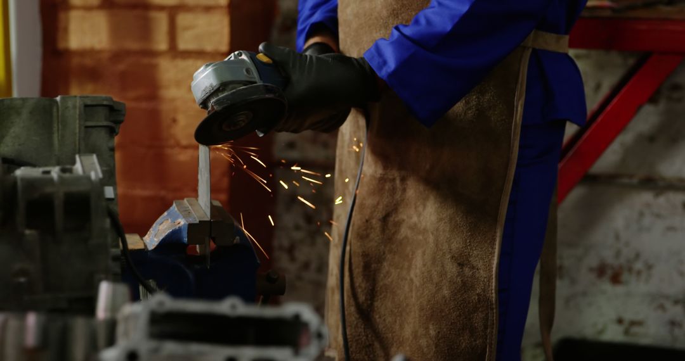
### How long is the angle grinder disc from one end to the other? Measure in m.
0.12

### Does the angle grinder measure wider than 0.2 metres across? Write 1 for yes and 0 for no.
0

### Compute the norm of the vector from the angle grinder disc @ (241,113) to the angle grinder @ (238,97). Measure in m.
0.05

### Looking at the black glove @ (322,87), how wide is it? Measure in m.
0.10

